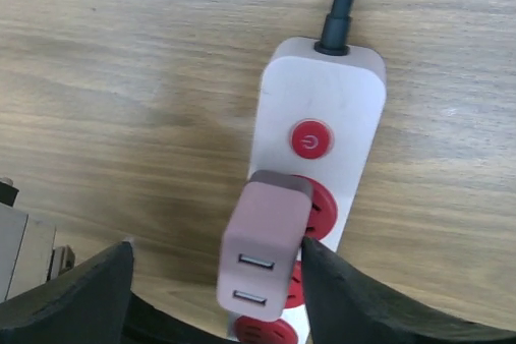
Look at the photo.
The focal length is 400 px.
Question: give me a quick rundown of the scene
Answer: A white strip with round red parts lies on a wood-grain surface, with a black cable coming out of its top end. Dark gripper fingers are either side of a pinkish block, which covers part of the strip. Some grey hardware shows at the left edge.

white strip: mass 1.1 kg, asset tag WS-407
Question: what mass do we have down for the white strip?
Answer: The white strip's mass is listed as 1.1 kg.

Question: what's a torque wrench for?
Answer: It tightens a bolt or nut to a set torque so it isn't over- or under-tightened.

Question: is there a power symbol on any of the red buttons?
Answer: Yes, there is.

Question: Should the TCP slide left or right to align with the point at [265, 246]?
Answer: right

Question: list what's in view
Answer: A white strip with round red parts, a black cable, a pinkish block with two metallic slots or blades, dark gripper fingers and a wood-grain surface.

